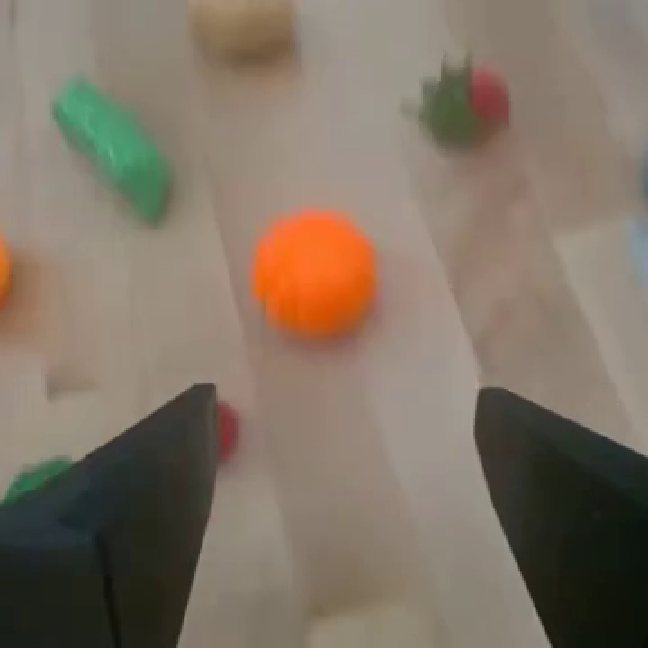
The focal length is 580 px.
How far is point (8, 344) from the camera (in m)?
0.284
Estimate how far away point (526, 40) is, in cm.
28.9
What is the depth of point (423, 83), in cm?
29.1
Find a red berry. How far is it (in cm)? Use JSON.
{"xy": [488, 87], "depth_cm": 25.5}
